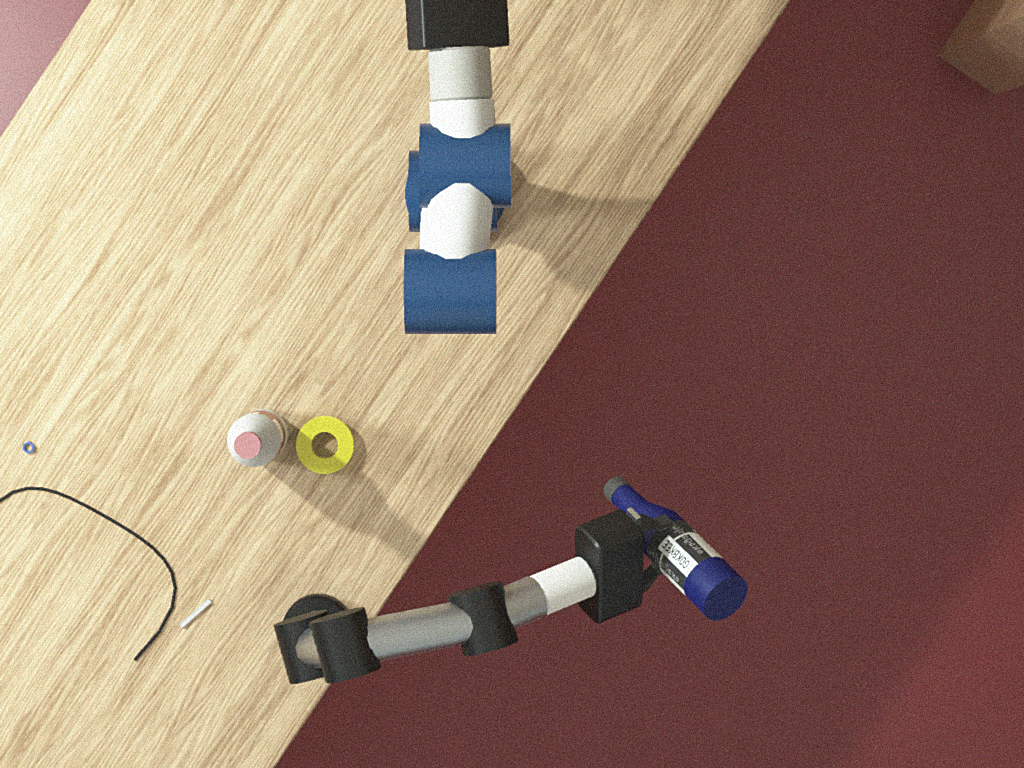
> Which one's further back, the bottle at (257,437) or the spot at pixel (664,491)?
the spot at pixel (664,491)
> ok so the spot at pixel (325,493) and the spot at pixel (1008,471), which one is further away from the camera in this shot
the spot at pixel (1008,471)
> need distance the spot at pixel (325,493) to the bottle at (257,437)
25 centimetres
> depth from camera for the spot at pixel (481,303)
355 centimetres
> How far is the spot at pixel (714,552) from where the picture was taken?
378 centimetres
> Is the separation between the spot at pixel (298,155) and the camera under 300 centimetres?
nope
